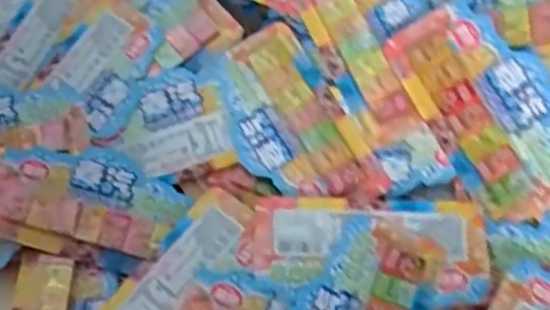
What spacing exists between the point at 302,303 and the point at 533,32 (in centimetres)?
23.1

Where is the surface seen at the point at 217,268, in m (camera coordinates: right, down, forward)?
(-0.038, 0.075, 0.467)

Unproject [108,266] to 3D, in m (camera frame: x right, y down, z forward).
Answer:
(-0.114, 0.076, 0.473)

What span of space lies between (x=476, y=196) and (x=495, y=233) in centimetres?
2.7

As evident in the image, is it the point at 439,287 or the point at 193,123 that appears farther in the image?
the point at 193,123

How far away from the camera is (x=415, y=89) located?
0.49 m

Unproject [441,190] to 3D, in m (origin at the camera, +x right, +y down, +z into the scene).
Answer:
(0.113, 0.024, 0.495)

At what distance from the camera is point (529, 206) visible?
1.545 ft

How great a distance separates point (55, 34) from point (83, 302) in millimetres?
213

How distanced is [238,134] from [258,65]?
0.05 metres

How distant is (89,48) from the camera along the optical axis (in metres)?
0.51

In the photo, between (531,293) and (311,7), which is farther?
(311,7)

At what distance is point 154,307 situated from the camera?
1.481 ft

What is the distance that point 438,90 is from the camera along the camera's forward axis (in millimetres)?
471

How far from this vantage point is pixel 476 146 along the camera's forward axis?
0.47 m

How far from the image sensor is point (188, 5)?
53.1cm

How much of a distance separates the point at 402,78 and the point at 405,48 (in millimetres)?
21

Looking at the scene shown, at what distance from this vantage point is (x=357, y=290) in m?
0.45

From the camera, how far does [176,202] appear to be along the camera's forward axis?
1.618 feet

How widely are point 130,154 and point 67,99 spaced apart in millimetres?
66

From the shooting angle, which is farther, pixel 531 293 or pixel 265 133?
pixel 265 133
